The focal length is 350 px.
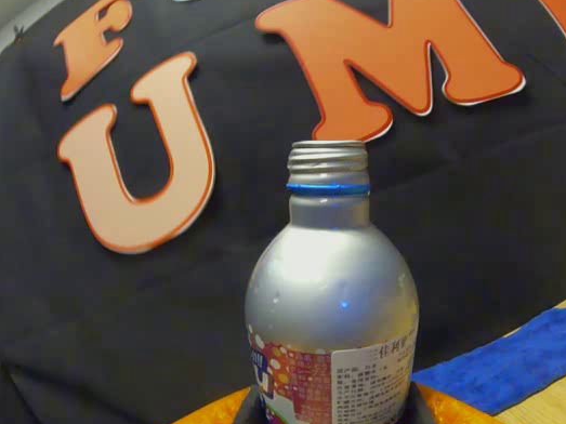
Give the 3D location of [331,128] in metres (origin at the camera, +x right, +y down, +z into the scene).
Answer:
(0.059, -0.122, 0.427)

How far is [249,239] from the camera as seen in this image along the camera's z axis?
43.1cm

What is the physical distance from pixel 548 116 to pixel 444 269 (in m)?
0.337

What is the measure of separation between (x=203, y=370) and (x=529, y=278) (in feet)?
1.671

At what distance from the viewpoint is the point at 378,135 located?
429 millimetres

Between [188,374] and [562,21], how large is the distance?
938 mm

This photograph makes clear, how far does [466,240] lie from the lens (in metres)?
0.422

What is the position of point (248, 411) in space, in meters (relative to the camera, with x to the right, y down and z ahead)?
(-0.015, 0.082, 0.108)

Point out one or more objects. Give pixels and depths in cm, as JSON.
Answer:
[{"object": "bottle", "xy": [332, 333], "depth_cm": 8.7}]

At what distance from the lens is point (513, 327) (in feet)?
1.355

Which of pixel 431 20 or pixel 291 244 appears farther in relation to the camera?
pixel 431 20

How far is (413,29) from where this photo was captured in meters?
0.426

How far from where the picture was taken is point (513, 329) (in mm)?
413

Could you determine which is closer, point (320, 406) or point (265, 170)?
point (320, 406)

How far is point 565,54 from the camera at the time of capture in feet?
1.308

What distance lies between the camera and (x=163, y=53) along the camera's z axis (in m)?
0.465

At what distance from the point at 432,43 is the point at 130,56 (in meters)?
0.468

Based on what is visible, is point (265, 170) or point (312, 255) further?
point (265, 170)
